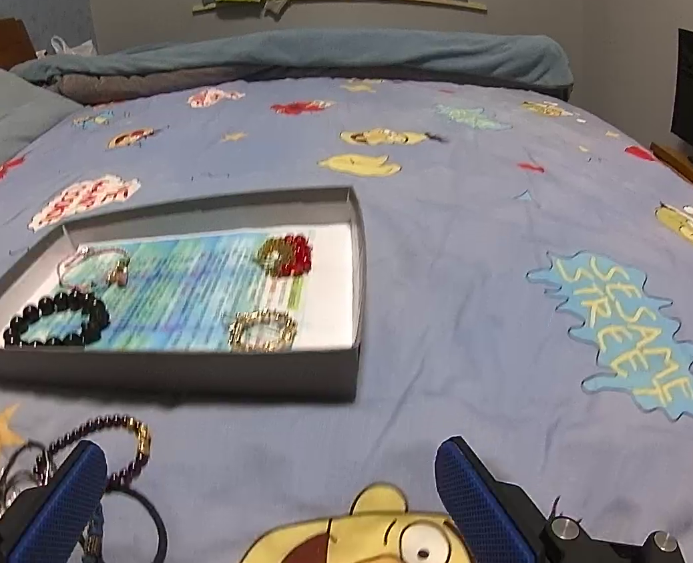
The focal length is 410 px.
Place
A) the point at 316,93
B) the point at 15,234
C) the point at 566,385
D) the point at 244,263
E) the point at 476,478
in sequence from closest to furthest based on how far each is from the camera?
the point at 476,478 → the point at 566,385 → the point at 244,263 → the point at 15,234 → the point at 316,93

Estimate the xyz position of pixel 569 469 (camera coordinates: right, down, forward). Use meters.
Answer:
(0.114, 0.085, 0.166)

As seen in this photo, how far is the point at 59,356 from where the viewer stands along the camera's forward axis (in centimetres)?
18.4

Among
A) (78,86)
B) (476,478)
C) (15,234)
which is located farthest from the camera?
(78,86)

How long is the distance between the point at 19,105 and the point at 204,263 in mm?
1144

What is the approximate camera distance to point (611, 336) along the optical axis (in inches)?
9.57

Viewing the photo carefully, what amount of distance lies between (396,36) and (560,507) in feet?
4.123

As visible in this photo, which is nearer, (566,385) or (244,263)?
(566,385)

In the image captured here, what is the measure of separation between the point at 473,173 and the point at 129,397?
43.5 cm

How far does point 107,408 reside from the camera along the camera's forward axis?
191mm

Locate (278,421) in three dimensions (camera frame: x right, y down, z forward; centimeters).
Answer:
(-3.1, 6.5, 18.4)

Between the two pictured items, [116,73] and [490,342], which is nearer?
[490,342]

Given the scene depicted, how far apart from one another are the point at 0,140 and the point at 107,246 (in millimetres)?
790

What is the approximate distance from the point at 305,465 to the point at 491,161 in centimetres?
47.2

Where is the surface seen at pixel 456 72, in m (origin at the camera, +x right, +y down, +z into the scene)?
(0.341, -0.607, 1.061)

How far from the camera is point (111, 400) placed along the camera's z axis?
0.640 feet

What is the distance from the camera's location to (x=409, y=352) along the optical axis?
0.228m

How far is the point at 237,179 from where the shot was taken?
1.527 feet

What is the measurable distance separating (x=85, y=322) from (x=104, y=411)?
0.263ft

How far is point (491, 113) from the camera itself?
757 millimetres

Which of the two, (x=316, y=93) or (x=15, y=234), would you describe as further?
(x=316, y=93)

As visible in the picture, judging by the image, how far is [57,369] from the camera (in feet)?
0.630

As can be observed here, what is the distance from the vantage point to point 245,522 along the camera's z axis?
0.146 m
